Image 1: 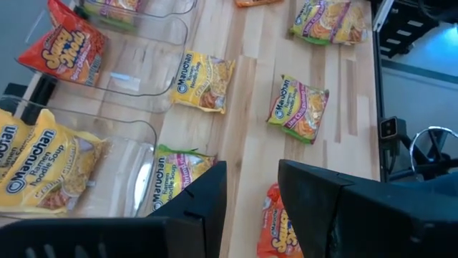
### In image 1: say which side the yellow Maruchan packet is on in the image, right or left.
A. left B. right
A

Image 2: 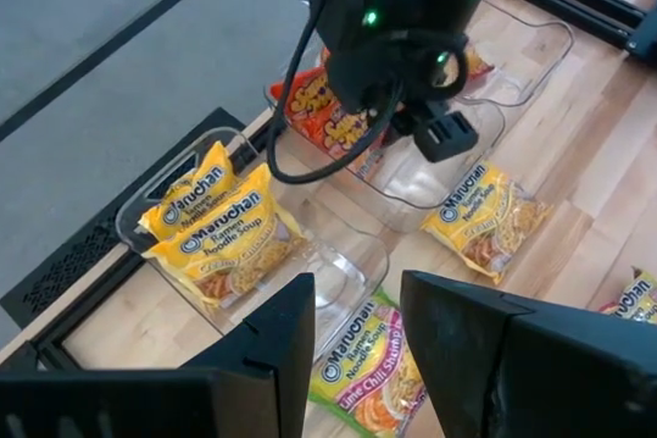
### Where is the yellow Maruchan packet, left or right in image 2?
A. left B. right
A

